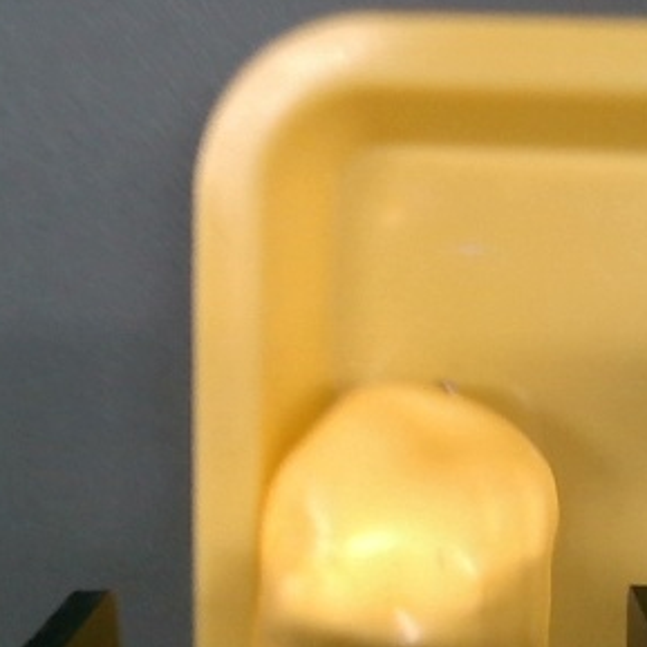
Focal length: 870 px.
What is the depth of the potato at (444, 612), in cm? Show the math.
Actual size ≈ 6.0 cm
Opposite edges: (256, 592), (549, 624)
Apparent size = √((549 - 256)² + (624 - 592)²) = 295 px
Distance = focal length × actual size / apparent size = 870 × 6.0 / 295 = 17.7 cm
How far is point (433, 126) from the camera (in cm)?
20.0
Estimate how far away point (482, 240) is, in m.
0.206
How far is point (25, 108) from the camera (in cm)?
21.1
